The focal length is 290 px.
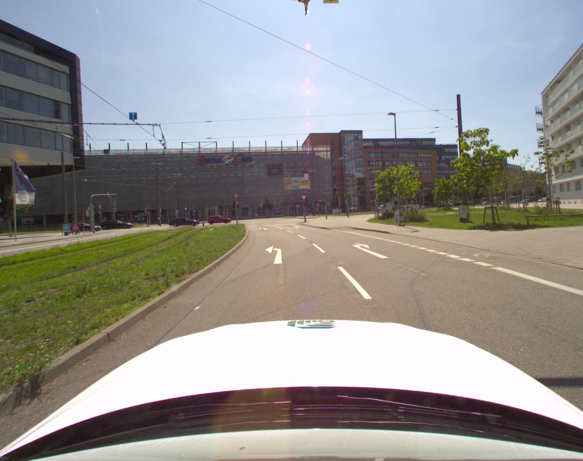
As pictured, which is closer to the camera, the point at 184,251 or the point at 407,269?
the point at 407,269

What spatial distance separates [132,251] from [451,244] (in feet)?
45.2

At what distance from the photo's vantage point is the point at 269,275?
7.42 meters

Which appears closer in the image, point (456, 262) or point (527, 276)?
point (527, 276)

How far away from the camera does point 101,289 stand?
20.6 feet

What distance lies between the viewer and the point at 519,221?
17.5m

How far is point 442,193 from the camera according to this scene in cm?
5183

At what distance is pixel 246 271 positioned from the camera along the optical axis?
25.8ft

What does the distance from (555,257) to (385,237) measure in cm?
843

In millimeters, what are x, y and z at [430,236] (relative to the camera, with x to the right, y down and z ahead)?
(7115, 289, 14546)

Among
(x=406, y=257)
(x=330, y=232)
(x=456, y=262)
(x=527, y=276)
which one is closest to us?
(x=527, y=276)

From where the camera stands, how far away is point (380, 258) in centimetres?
903

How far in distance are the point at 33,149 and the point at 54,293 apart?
36813 mm

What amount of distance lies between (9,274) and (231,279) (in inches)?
262

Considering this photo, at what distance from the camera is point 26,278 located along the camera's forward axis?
26.8ft

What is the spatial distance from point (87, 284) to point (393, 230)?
16414mm

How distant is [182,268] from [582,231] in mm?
14880

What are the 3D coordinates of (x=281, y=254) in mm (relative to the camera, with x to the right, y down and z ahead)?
(-349, 843, 11020)

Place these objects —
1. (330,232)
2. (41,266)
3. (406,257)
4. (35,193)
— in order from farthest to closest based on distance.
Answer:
(35,193)
(330,232)
(41,266)
(406,257)

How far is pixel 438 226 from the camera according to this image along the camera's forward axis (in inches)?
727

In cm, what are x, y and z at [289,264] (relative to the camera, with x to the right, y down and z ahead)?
(-4, 97, 857)

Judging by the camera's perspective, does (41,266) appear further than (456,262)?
Yes

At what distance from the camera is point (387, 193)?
3155 cm
